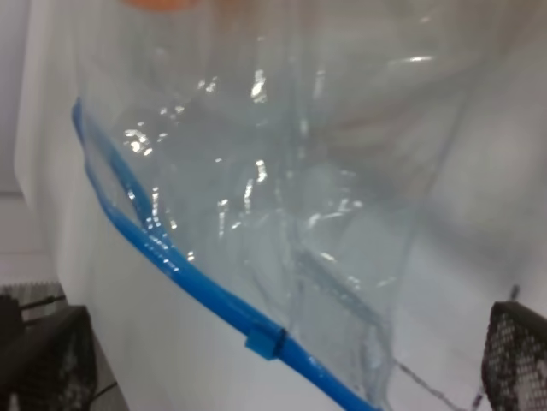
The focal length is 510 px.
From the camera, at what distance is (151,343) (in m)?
0.378

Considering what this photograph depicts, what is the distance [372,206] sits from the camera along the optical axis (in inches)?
7.98

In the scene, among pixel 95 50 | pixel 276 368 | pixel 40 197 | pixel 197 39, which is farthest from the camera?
pixel 40 197

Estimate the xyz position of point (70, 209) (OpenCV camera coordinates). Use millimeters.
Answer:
(-220, 1, 568)

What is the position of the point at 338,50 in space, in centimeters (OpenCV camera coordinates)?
(2.9, -6.8, 22.2)

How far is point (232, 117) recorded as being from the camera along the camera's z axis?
294 millimetres

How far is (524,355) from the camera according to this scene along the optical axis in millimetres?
103

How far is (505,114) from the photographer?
15.8 cm

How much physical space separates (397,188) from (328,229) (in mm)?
41

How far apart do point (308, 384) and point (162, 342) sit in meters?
0.160

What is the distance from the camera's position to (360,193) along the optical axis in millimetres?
208

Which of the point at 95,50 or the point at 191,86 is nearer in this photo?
the point at 191,86

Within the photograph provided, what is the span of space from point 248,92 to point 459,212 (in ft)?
0.487

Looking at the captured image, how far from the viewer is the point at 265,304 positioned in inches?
10.06

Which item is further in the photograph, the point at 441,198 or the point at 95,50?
the point at 95,50

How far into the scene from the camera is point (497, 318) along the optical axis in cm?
11.3

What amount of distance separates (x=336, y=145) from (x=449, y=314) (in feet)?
0.278
